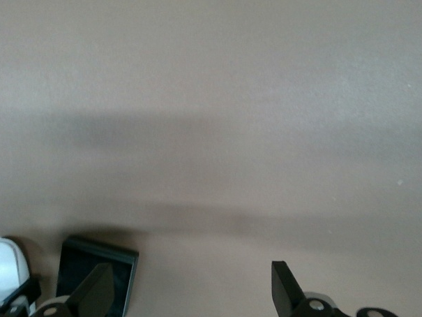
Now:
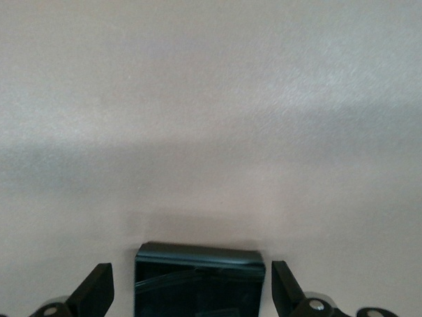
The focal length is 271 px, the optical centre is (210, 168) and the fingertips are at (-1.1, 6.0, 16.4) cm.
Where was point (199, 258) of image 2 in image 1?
[98, 249]
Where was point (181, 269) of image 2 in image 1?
[88, 254]
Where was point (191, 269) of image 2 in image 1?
[93, 255]
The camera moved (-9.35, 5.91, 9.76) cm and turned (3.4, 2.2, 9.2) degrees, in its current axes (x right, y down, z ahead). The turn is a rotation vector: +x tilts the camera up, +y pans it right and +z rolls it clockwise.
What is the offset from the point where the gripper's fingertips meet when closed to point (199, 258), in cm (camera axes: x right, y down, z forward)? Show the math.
Match in image 1: (98, 249)
Lens distortion: small
Corrected for the turn = (98, 249) rotated by (-3.4, -2.2, -9.2) degrees = (99, 287)
Disparity in x = 99 - 199 = -100 px
Pixels from centre = 99 - 210 = -111 px
Depth = (focal length * move right - pixels from centre * move ahead) / disparity = (271 * (-9.35) - (-111) * 9.76) / (-100) = (-2533.85 - (-1083.36)) / (-100) = -1450.49 / (-100) = 14.5 cm
Right of the camera = (x - centre x) * depth / focal length = (199 - 210) * 14.5 / 271 = -0.6 cm
Down from the camera = (y - centre y) * depth / focal length = (258 - 168) * 14.5 / 271 = 4.8 cm
Offset = (right, down, depth) - fingertips = (-0.6, 4.8, 14.5) - (-1.1, 6.0, 16.4) = (0.5, -1.2, -1.9) cm
If I closed now, would that point be between the fingertips? maybe
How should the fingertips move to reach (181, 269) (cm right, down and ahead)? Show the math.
Match in image 1: (88, 254)
Lens distortion: small
Corrected for the turn = (88, 254) rotated by (-3.4, -2.2, -9.2) degrees = (90, 294)
Disparity in x = 90 - 181 = -91 px
Pixels from centre = 90 - 210 = -120 px
Depth = (focal length * move right - pixels from centre * move ahead) / disparity = (271 * (-9.35) - (-120) * 9.76) / (-91) = (-2533.85 - (-1171.2)) / (-91) = -1362.65 / (-91) = 15.0 cm
Right of the camera = (x - centre x) * depth / focal length = (181 - 210) * 15.0 / 271 = -1.6 cm
Down from the camera = (y - centre y) * depth / focal length = (269 - 168) * 15.0 / 271 = 5.6 cm
Offset = (right, down, depth) - fingertips = (-1.6, 5.6, 15.0) - (-1.1, 6.0, 16.4) = (-0.5, -0.4, -1.4) cm
If I closed now, would that point be between the fingertips? yes
